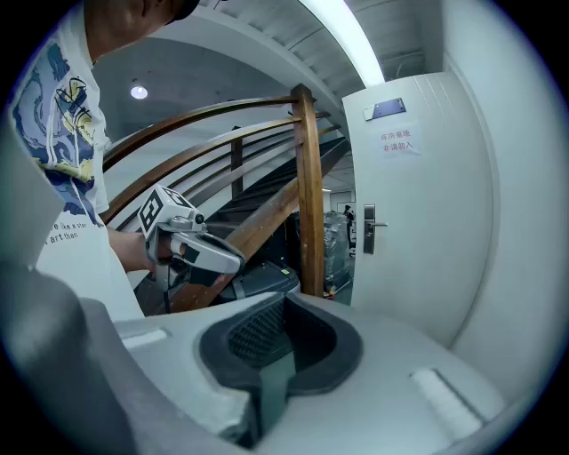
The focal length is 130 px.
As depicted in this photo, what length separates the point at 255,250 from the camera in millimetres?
805

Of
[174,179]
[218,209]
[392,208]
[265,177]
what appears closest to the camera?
[392,208]

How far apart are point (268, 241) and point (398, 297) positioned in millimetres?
1212

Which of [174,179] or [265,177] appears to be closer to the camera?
[174,179]

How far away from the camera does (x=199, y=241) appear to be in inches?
6.50

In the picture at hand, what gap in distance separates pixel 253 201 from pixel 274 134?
1.862m

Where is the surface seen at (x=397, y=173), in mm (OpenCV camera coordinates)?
(643, -306, 609)

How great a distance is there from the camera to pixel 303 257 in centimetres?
111.1

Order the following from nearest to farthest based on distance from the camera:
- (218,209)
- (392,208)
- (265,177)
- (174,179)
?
(392,208), (174,179), (218,209), (265,177)

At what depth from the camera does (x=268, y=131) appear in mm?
2266

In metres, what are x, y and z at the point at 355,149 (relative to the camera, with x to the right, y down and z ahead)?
(0.466, -0.519, 0.770)

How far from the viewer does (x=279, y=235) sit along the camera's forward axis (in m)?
1.472

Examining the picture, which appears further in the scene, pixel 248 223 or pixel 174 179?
pixel 174 179

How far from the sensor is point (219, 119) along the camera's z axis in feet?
5.373

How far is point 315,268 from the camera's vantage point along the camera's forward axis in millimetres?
1042

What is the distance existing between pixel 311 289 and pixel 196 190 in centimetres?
178.8

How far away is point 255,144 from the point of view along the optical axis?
6.905 feet

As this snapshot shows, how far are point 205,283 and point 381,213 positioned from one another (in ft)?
2.969

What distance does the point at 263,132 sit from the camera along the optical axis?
2180 millimetres

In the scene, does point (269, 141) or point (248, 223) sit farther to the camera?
point (269, 141)

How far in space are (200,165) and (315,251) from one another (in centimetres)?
178.0

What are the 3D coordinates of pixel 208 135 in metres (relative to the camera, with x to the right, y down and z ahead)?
(-1.118, -1.326, 1.566)

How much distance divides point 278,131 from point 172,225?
3028 mm
